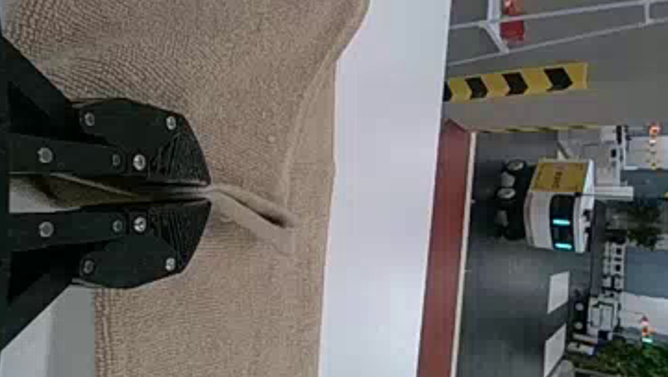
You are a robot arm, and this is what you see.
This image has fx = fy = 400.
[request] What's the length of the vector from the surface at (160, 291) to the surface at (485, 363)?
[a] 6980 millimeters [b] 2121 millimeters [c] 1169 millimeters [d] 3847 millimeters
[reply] d
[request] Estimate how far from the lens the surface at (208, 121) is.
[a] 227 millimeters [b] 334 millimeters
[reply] a
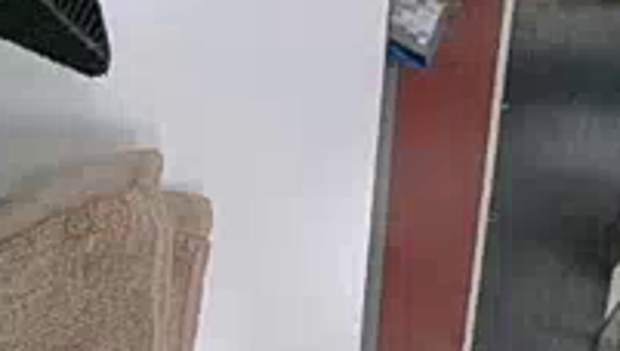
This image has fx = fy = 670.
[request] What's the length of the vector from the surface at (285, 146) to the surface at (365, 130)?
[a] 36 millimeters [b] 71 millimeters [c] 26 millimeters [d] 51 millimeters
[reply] b
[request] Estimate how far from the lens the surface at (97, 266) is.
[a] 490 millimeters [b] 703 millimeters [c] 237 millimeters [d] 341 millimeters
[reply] c
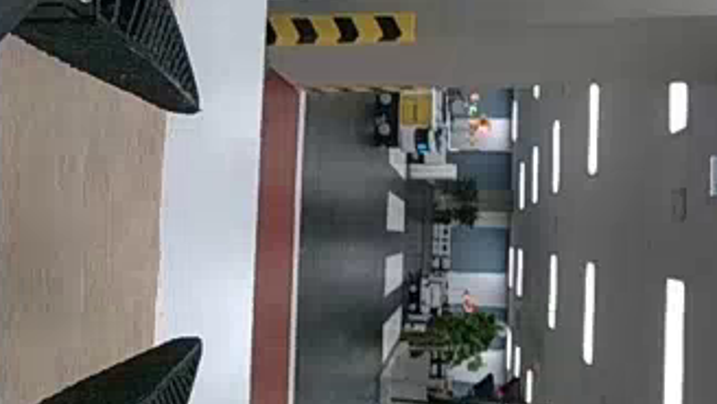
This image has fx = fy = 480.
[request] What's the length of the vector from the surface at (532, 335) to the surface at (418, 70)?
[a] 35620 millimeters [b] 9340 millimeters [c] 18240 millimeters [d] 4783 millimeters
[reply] b
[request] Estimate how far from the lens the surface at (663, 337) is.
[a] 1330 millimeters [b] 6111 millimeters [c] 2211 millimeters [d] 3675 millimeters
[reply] d
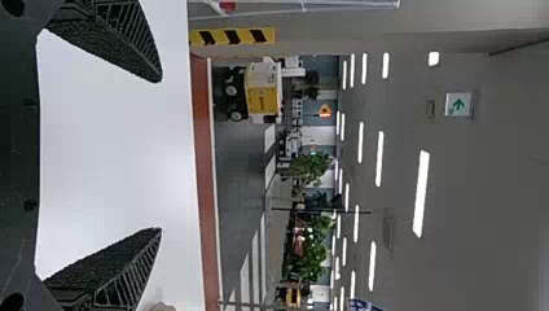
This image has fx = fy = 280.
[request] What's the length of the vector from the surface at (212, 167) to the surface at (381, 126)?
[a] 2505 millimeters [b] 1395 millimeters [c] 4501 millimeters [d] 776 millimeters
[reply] c
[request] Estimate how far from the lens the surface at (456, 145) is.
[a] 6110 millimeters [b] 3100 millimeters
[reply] b
